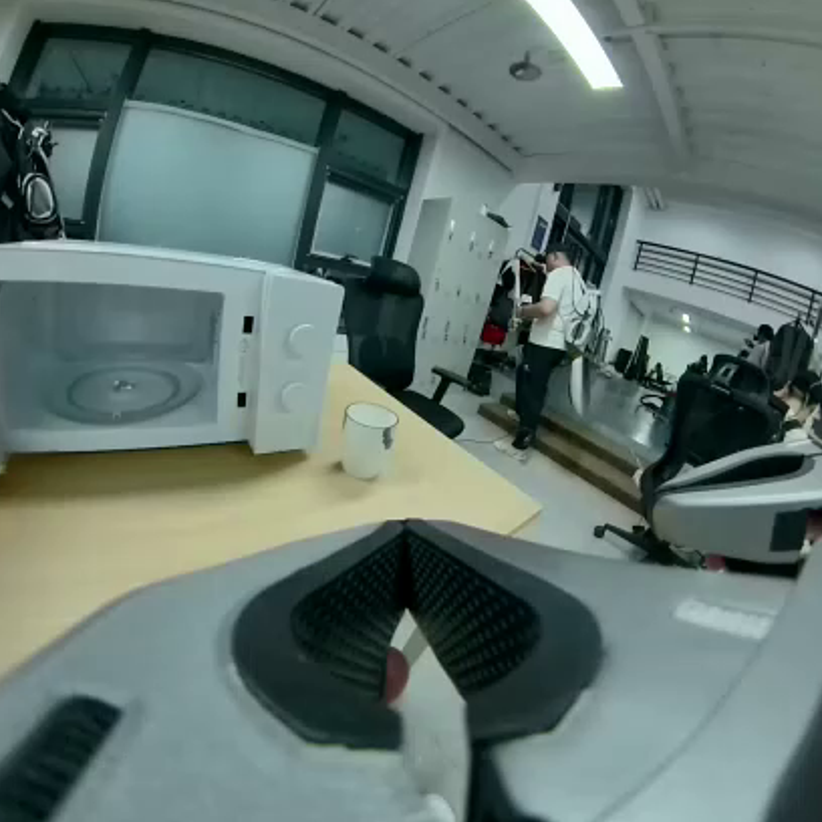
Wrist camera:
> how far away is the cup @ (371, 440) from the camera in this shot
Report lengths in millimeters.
Approximately 392 mm.
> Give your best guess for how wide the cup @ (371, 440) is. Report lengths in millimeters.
Approximately 73 mm.
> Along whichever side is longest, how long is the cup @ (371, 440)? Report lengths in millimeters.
Approximately 109 mm.
